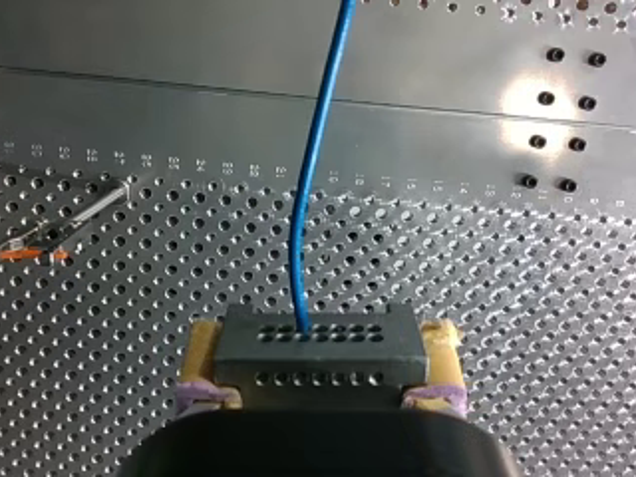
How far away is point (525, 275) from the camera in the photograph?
1.575 ft

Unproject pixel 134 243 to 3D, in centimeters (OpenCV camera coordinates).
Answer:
(-14.2, 0.4, 46.3)

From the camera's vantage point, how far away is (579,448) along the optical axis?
52.3 centimetres

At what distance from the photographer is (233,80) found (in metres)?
0.430

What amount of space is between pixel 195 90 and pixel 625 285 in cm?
36.7

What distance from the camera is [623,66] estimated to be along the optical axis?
1.419ft

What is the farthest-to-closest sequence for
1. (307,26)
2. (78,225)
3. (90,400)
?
(90,400), (307,26), (78,225)

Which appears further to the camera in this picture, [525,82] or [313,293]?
[313,293]

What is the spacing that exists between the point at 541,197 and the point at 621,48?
0.379 feet

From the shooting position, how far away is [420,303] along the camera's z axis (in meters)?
0.482

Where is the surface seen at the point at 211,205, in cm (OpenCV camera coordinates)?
(-8.1, -2.5, 45.6)

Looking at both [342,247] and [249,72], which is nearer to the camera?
[249,72]

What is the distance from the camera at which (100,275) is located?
1.541ft

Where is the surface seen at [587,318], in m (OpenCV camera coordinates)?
(0.219, 0.066, 0.488)

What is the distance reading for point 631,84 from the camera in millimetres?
436

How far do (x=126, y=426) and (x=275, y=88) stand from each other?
12.18 inches

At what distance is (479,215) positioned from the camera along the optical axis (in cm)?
46.2

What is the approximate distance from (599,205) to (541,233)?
47mm

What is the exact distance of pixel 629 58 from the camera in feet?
1.415

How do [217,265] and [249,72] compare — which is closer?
[249,72]

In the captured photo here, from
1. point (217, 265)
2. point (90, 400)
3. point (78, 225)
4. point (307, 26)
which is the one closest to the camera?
point (78, 225)

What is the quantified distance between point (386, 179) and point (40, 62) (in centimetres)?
26.0

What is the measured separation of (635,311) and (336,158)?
0.273 meters
